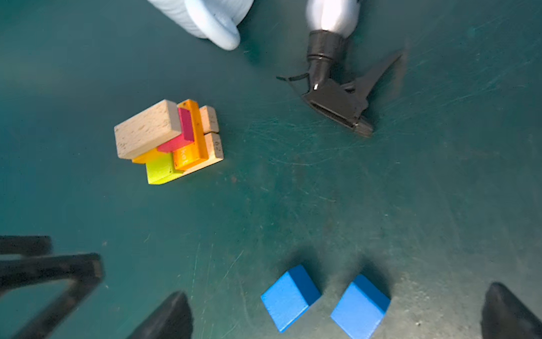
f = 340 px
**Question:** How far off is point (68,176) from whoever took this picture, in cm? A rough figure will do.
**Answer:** 44

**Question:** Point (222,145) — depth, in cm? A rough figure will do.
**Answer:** 35

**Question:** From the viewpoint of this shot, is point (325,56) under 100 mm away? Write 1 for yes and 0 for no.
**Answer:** 0

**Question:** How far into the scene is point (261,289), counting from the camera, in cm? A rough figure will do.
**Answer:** 32

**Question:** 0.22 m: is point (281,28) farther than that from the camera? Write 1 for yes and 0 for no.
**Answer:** 1

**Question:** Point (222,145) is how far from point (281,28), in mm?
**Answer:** 124

